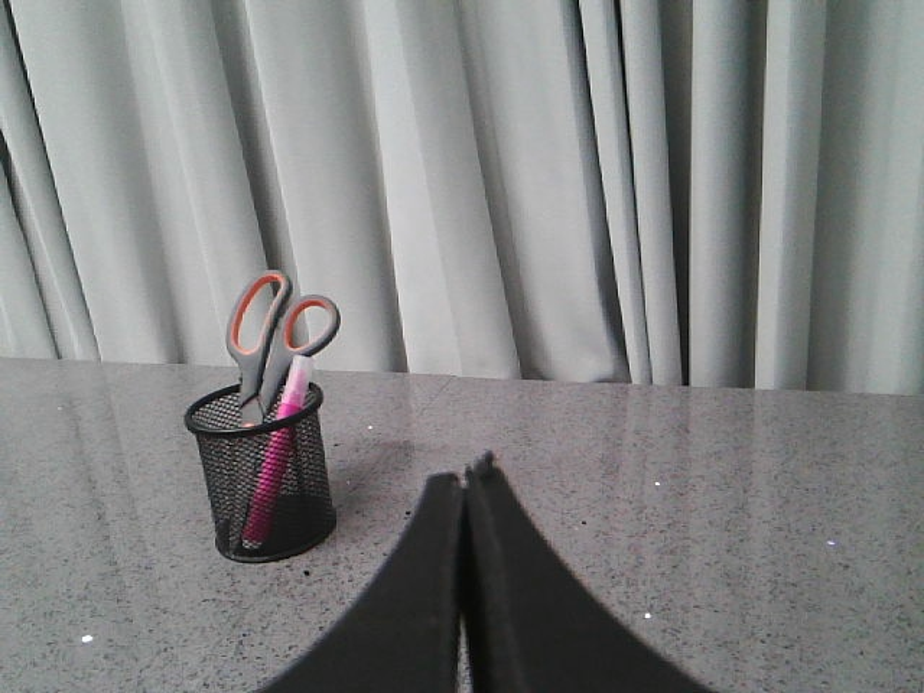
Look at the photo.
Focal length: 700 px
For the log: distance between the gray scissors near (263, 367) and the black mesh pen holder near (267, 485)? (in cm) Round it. 9
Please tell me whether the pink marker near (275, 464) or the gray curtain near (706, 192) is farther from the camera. gray curtain
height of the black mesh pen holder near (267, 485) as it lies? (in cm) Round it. 9
